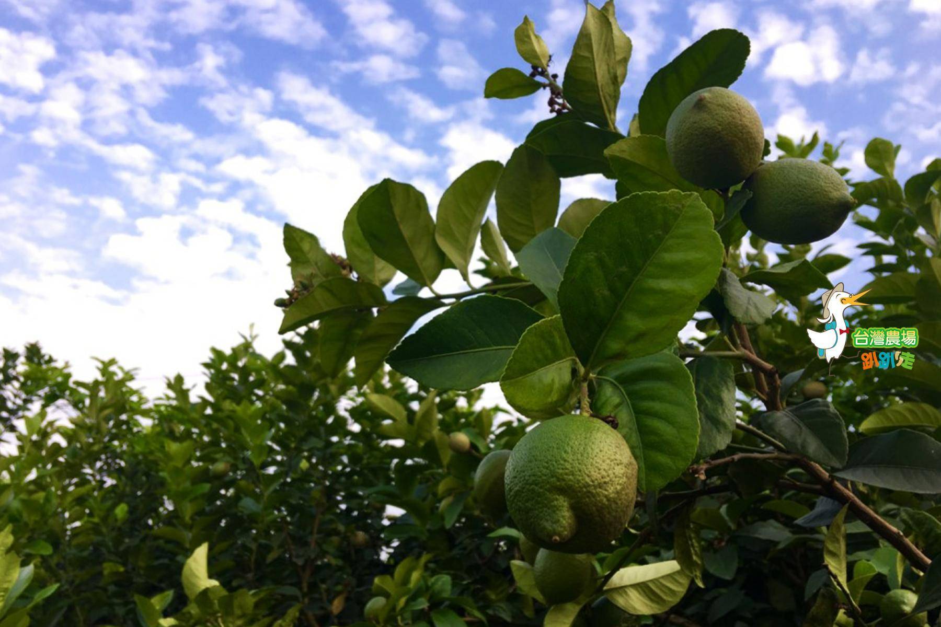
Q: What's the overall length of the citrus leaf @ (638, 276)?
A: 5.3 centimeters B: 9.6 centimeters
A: B
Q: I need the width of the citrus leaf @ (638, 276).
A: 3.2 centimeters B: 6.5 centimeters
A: B
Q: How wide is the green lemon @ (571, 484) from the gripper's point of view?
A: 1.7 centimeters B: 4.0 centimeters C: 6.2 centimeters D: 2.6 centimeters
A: C
